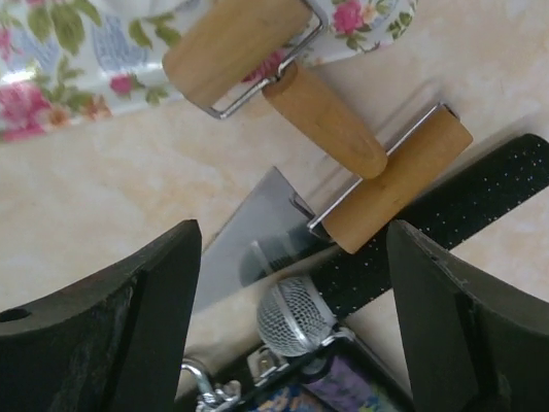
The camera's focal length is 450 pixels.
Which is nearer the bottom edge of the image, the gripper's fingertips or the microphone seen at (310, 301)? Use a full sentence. The microphone seen at (310, 301) is nearer the bottom of the image than the gripper's fingertips.
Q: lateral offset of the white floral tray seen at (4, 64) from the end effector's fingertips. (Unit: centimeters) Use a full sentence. The arm's lateral step to align the jaws with the white floral tray seen at (4, 64) is 12.7 centimeters to the left.
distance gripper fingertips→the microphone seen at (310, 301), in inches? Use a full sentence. The straight-line distance between the gripper tips and the microphone seen at (310, 301) is 6.0 inches.
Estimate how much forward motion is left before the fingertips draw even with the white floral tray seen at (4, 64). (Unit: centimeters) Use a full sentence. Counting only the direction the gripper points, the white floral tray seen at (4, 64) is ahead of the jaw tips by 7.8 centimeters.
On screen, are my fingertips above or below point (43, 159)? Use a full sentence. The fingertips appear below point (43, 159) in the picture.
